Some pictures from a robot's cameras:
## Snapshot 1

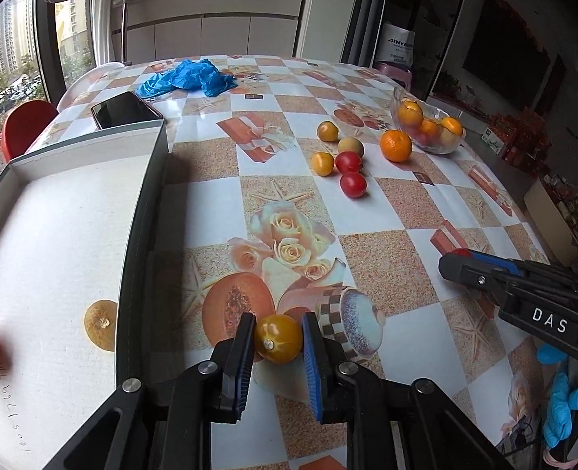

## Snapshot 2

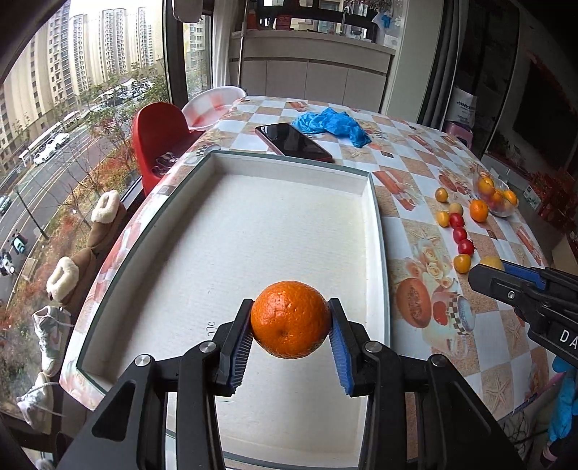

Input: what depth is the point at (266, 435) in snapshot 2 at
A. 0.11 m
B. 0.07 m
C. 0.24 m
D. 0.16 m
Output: A
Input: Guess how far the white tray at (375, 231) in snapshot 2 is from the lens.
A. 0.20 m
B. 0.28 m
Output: A
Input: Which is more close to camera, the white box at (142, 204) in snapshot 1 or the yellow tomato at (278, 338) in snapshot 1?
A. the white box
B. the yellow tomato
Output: B
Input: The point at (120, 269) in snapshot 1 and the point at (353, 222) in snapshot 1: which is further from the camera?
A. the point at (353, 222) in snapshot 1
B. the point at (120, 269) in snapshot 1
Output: A
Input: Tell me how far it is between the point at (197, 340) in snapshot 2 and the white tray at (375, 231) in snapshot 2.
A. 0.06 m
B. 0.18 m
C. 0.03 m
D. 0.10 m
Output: B
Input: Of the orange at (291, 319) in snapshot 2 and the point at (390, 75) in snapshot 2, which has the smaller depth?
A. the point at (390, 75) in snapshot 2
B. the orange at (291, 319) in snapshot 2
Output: B
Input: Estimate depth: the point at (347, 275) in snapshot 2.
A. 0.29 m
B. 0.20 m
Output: B
